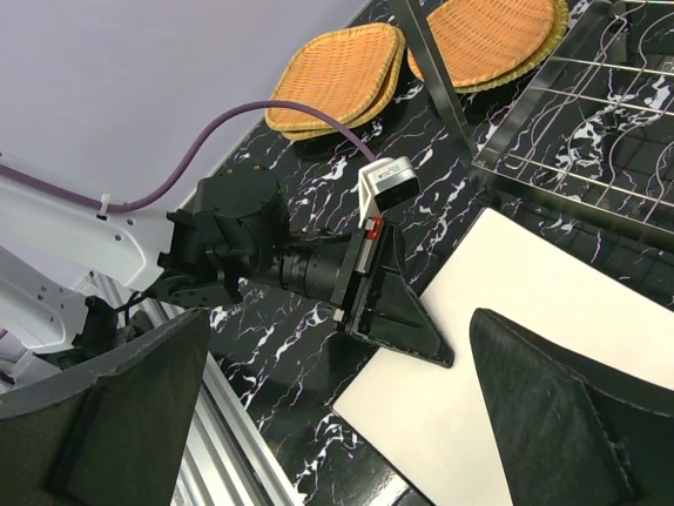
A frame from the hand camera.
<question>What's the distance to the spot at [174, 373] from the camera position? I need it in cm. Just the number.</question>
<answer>12.1</answer>
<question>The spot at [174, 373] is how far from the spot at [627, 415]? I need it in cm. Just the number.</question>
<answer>10.2</answer>
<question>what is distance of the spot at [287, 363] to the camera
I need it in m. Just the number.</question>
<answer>0.518</answer>
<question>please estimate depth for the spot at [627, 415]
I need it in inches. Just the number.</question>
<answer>2.6</answer>
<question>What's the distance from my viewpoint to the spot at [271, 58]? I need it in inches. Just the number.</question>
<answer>33.3</answer>
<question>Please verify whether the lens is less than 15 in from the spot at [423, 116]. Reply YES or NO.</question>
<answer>NO</answer>
